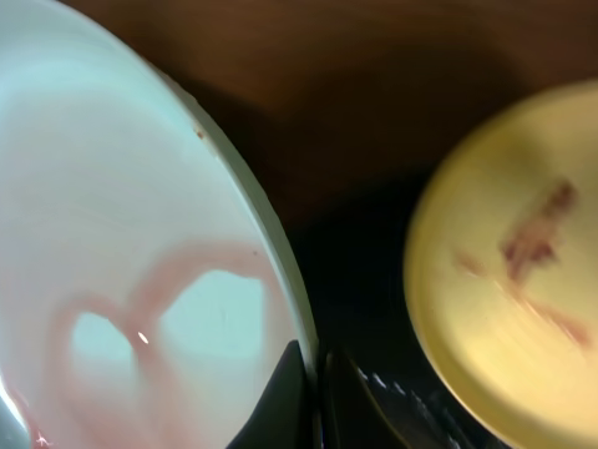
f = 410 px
Q: Between the spot at pixel (417, 400) and the pale blue-green plate located at (96, 237), which is at greater depth? Answer in a sentence.
A: For the spot at pixel (417, 400) versus the pale blue-green plate located at (96, 237), the deeper object is the spot at pixel (417, 400).
